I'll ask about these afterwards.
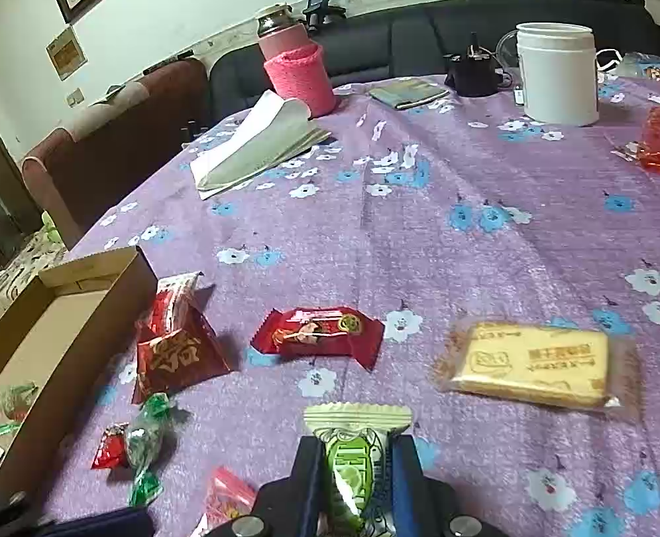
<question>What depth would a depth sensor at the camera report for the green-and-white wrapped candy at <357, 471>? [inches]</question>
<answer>Approx. 4 inches</answer>
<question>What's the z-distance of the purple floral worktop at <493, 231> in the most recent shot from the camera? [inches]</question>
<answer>Approx. 9 inches</answer>
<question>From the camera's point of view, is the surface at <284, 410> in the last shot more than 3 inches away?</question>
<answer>Yes</answer>
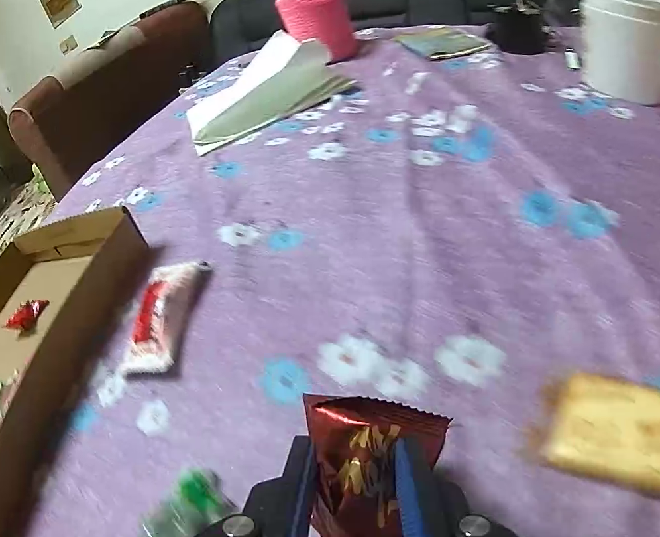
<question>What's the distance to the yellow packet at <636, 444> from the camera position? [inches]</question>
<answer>Approx. 4 inches</answer>
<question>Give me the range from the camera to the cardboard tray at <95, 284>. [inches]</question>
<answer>Approx. 9 inches</answer>
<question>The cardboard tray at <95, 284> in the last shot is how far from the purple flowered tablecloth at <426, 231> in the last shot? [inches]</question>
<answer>Approx. 8 inches</answer>
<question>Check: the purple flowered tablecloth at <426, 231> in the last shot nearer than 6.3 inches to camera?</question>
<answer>No</answer>
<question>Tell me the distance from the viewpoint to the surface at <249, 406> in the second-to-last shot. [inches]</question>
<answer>Approx. 8 inches</answer>
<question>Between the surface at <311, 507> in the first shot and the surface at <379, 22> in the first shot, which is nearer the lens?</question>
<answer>The surface at <311, 507> in the first shot</answer>
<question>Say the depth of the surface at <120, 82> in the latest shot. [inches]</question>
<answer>Approx. 49 inches</answer>
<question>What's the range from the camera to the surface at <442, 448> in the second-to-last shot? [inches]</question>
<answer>Approx. 6 inches</answer>
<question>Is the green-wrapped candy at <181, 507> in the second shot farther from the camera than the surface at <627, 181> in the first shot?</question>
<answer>No</answer>
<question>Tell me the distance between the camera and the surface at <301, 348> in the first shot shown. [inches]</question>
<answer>Approx. 8 inches</answer>
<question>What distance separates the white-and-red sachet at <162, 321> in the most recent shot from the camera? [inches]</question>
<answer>Approx. 8 inches</answer>
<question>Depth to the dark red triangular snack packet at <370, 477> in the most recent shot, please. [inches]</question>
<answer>Approx. 4 inches</answer>
